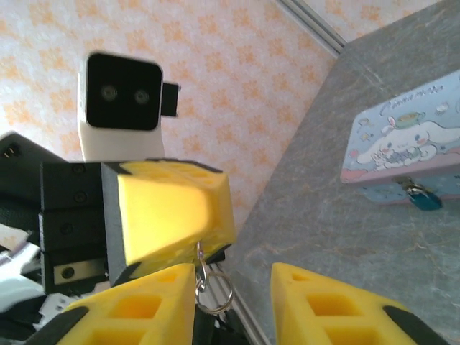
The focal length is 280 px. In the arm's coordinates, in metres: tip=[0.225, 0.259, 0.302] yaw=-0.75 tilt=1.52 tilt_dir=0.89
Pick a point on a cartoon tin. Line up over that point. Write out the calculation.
Cartoon tin: pixel (402, 144)
Going straight down, the gripper lands: below the picture
Gap right in the picture ~ 0.068 m
Gap up in the picture ~ 0.248 m
Picture right, in the arm's axes = (cos(yaw), sin(yaw)) = (cos(-0.75), sin(-0.75)) = (0.732, -0.682)
Picture up, in the arm's axes = (-sin(yaw), cos(yaw)) = (0.682, 0.732)
Move = gap right * picture right + gap up * picture up = 0.068 * (0.732, -0.682) + 0.248 * (0.682, 0.732) = (0.219, 0.135) m
New position = tip + move = (0.225, 0.259) + (0.219, 0.135) = (0.444, 0.394) m
Length of the move = sqrt(0.219**2 + 0.135**2) = 0.257 m
Lined up before moving (within 0.02 m)? 0.257 >= 0.02, so no
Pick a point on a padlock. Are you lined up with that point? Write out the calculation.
Padlock: pixel (424, 199)
Going straight down, the gripper lands: below the picture
Gap right in the picture ~ 0.038 m
Gap up in the picture ~ 0.210 m
Picture right, in the arm's axes = (cos(yaw), sin(yaw)) = (cos(-0.75), sin(-0.75)) = (0.732, -0.682)
Picture up, in the arm's axes = (-sin(yaw), cos(yaw)) = (0.682, 0.732)
Move = gap right * picture right + gap up * picture up = 0.038 * (0.732, -0.682) + 0.210 * (0.682, 0.732) = (0.171, 0.128) m
New position = tip + move = (0.225, 0.259) + (0.171, 0.128) = (0.396, 0.387) m
Length of the move = sqrt(0.171**2 + 0.128**2) = 0.214 m
Lined up (within 0.02 m)? 0.214 >= 0.02, so no
